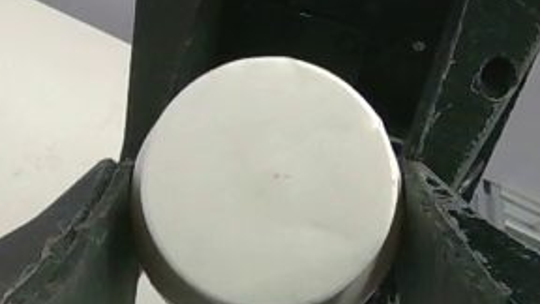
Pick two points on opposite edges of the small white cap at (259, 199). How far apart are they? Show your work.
Real span ≈ 4.2 cm
Opposite edges: (134, 199), (398, 199)
Apparent span = 398 − 134 = 264 px
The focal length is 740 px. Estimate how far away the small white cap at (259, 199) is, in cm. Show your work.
Depth = focal length × real span / apparent span = 740 × 4.2 / 264 = 11.8 cm
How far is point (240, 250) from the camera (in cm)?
10.9
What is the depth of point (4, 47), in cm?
60.6
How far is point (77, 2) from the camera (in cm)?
72.2
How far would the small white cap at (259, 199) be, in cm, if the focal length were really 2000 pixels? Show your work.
Depth = focal length × real span / apparent span = 2000 × 4.2 / 264 = 31.8 cm
